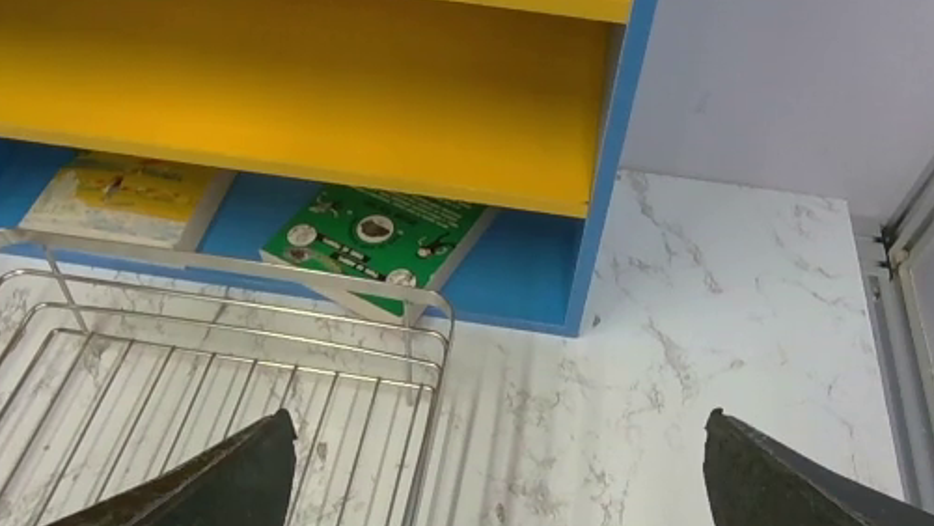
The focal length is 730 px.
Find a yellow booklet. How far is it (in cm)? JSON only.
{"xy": [109, 198], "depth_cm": 56.8}
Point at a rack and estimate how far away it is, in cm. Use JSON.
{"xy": [71, 387], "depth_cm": 51.6}
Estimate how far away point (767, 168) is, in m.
0.652
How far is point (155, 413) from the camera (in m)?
0.508
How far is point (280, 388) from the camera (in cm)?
52.4
